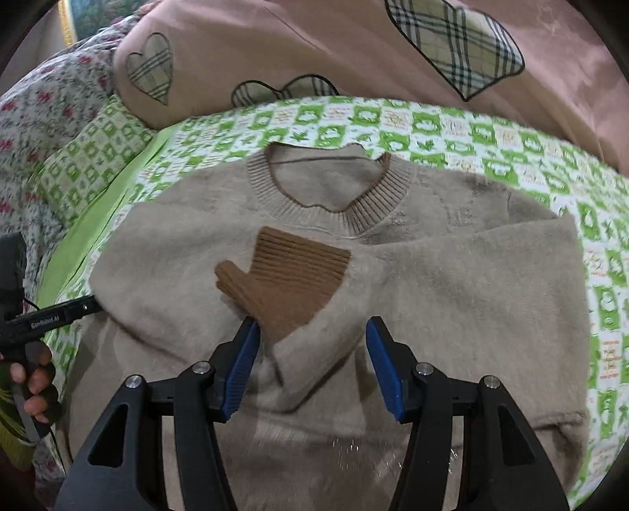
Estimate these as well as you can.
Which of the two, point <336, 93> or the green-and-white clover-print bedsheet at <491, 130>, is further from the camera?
Point <336, 93>
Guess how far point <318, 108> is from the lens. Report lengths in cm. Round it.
30 cm
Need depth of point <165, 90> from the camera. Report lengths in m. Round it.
0.38 m
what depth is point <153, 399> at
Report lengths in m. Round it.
0.06 m
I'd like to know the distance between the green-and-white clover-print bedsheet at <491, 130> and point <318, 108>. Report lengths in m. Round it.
0.25 m
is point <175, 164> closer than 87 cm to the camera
Yes
